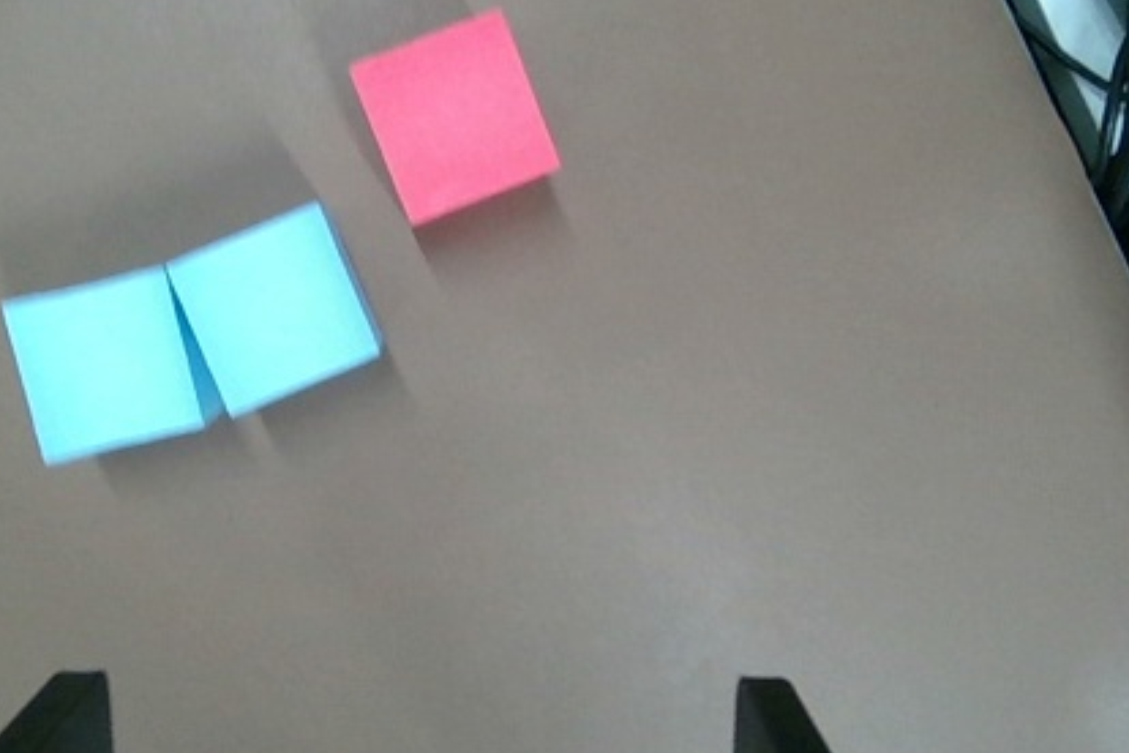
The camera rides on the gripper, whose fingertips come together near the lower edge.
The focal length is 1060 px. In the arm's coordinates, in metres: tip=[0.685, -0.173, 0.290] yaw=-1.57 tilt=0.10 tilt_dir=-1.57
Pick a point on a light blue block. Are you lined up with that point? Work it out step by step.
Light blue block: pixel (271, 296)
Where the gripper would land: (396, 422)
Error right in the image ≈ -0.045 m
Error up in the image ≈ 0.058 m
Image right, in the arm's axes = (cos(yaw), sin(yaw)) = (cos(-1.57), sin(-1.57)) = (0.001, -1.000)
Image up, in the arm's axes = (-sin(yaw), cos(yaw)) = (1.000, 0.001)
Move = error right · image right + error up · image up = -0.045 · (0.001, -1.000) + 0.058 · (1.000, 0.001) = (0.058, 0.045) m
Target = tip + move = (0.685, -0.173) + (0.058, 0.045) = (0.743, -0.128) m
Distance to move = √(0.058² + 0.045²) = 0.073 m
Lined up (within 0.02 m)? 0.073 ≥ 0.02, so no
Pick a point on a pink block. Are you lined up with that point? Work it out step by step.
Pink block: pixel (445, 99)
Where the gripper would land: (396, 422)
Error right in the image ≈ 0.020 m
Error up in the image ≈ 0.128 m
Image right, in the arm's axes = (cos(yaw), sin(yaw)) = (cos(-1.57), sin(-1.57)) = (0.001, -1.000)
Image up, in the arm's axes = (-sin(yaw), cos(yaw)) = (1.000, 0.001)
Move = error right · image right + error up · image up = 0.020 · (0.001, -1.000) + 0.128 · (1.000, 0.001) = (0.128, -0.020) m
Target = tip + move = (0.685, -0.173) + (0.128, -0.020) = (0.813, -0.193) m
Distance to move = √(0.128² + (-0.020)²) = 0.130 m
Lined up (within 0.02 m)? 0.130 ≥ 0.02, so no
